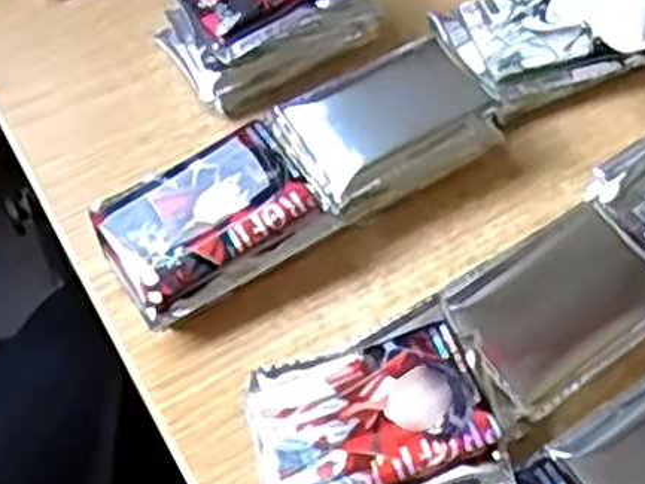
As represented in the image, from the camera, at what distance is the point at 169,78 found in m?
0.465

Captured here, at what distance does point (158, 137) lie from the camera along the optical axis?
0.451 metres

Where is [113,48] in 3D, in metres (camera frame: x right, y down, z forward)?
(-0.100, -0.093, 0.468)

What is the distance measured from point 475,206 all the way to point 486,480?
131 mm

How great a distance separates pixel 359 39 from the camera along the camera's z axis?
0.464 meters

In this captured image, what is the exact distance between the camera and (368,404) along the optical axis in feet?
1.199

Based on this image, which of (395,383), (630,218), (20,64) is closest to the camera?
(395,383)

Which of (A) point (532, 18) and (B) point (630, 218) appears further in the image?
(A) point (532, 18)

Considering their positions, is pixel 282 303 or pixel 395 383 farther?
pixel 282 303

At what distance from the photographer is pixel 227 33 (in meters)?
0.437

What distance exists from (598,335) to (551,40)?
0.149 m

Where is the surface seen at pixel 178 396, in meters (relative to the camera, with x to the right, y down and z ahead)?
(-0.058, 0.062, 0.393)

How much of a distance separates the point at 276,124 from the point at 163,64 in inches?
2.87

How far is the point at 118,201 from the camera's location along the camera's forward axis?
1.365ft

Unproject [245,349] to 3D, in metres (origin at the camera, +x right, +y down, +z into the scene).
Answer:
(-0.032, 0.044, 0.404)

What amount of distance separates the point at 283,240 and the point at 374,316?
51 mm

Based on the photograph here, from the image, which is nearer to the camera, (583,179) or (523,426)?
(523,426)

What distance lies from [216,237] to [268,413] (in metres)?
0.076

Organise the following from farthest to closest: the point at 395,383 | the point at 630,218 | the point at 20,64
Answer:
the point at 20,64
the point at 630,218
the point at 395,383

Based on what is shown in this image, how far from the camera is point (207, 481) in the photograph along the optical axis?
0.377 meters

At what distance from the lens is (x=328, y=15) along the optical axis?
0.450 meters

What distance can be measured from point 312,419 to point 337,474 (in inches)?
0.89

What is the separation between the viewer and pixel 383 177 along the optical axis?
41.6 centimetres
